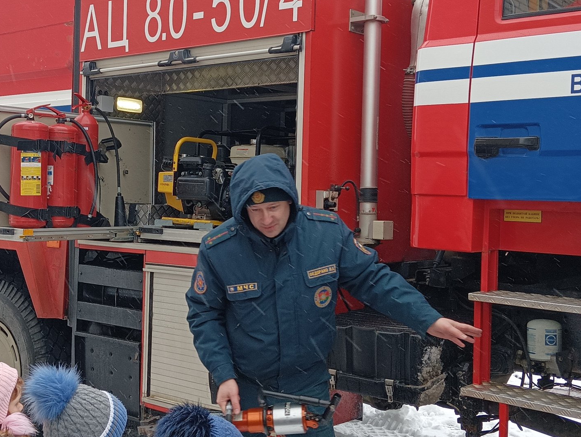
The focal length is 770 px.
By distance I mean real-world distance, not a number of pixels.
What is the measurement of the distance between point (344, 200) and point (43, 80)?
2153 millimetres

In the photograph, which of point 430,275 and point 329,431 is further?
point 430,275

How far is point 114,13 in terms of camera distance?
4103 millimetres

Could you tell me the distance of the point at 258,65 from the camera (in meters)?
3.89

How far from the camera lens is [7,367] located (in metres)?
2.45

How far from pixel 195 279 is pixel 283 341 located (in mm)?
401

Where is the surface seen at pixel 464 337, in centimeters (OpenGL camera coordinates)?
(59, -41, -273)

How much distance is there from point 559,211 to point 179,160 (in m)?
2.25

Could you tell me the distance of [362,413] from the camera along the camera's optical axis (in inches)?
162

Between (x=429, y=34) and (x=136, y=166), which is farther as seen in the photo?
(x=136, y=166)

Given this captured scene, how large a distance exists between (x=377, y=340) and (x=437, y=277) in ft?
1.58

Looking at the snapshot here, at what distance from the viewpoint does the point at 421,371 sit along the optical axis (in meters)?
3.08

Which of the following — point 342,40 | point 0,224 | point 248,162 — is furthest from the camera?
point 0,224

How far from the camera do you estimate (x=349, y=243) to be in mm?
2949

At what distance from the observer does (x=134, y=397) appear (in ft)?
13.4

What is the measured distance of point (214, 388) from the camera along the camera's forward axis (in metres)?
3.18

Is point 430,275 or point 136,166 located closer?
point 430,275

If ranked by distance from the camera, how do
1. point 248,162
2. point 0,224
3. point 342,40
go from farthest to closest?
point 0,224
point 342,40
point 248,162

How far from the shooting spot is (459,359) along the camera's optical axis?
334 centimetres

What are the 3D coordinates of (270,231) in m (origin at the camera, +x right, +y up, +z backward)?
(-0.08, -0.05, -2.79)

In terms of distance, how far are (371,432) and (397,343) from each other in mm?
2452

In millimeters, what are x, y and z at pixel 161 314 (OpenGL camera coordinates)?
(-659, -492, -3913)

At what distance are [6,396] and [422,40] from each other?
2207 mm
